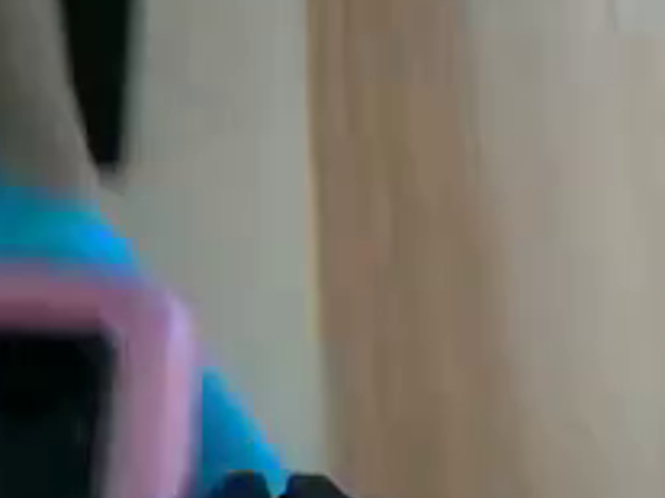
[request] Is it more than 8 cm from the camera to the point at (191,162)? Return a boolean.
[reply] true
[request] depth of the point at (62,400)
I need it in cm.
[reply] 9.8
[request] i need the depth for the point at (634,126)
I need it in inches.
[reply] 6.7
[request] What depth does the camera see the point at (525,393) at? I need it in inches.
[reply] 6.0
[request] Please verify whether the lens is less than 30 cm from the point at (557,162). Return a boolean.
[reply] true
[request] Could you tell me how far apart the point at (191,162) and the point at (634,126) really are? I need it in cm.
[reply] 6.9
